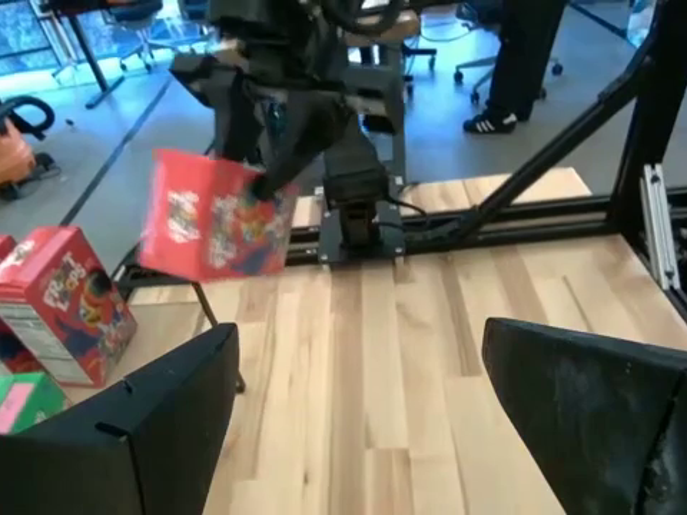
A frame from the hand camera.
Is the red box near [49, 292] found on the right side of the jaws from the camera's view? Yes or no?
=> no
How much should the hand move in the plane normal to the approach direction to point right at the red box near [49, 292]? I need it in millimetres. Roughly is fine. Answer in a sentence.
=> The in-plane displacement from the gripper axis to the red box near [49, 292] amounts to 205 millimetres left and 80 millimetres down.
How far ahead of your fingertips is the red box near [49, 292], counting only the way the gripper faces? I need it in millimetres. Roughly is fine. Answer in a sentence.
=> Projected onto the approach axis, the distance from the fingertips to the red box near [49, 292] comes to 209 millimetres.
